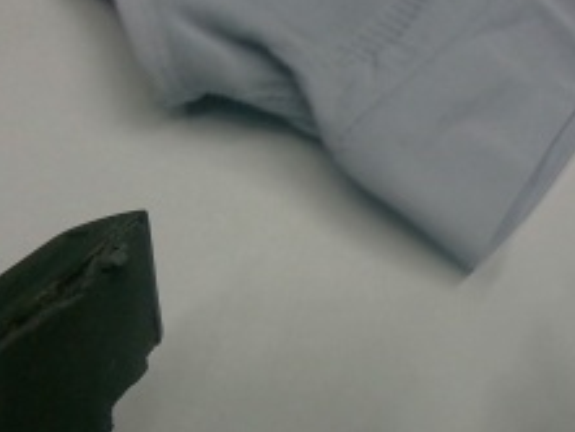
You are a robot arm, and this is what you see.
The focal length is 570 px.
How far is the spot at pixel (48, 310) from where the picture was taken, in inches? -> 2.7 in
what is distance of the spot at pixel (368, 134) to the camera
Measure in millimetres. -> 177 mm
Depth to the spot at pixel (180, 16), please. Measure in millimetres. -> 209 mm
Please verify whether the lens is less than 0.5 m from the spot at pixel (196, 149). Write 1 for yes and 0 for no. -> 1
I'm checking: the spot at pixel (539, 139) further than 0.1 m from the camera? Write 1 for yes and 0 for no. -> 1
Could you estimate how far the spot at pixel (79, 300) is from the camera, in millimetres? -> 72 mm
